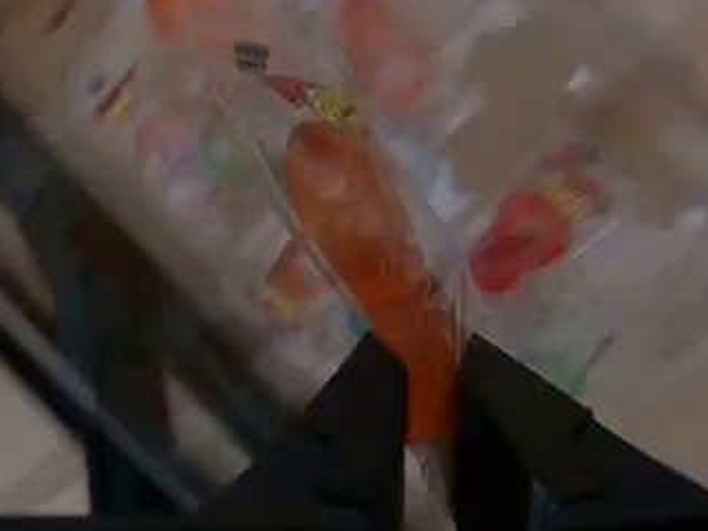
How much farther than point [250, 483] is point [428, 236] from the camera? 19.1cm
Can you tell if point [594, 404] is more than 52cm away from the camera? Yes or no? no
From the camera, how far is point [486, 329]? 25.9cm
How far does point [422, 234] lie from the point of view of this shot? 25.4cm
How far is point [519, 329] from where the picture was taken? 25.6cm
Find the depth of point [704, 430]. 25.1cm
